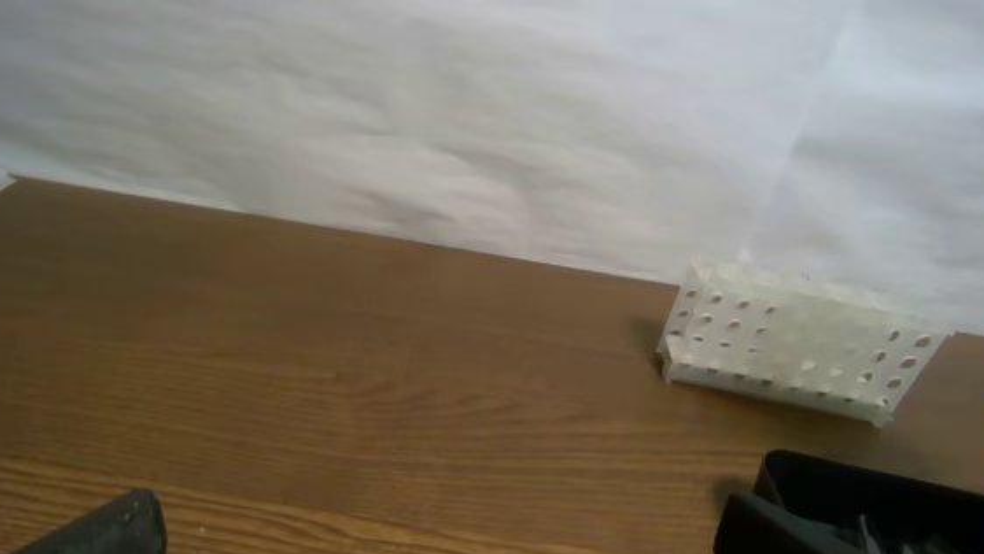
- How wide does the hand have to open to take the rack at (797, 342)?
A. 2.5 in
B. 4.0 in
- B
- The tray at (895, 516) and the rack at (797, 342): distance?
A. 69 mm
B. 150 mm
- B
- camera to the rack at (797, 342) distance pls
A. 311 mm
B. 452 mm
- B
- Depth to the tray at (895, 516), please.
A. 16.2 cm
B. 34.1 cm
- B
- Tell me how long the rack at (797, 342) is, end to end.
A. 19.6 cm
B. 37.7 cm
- A
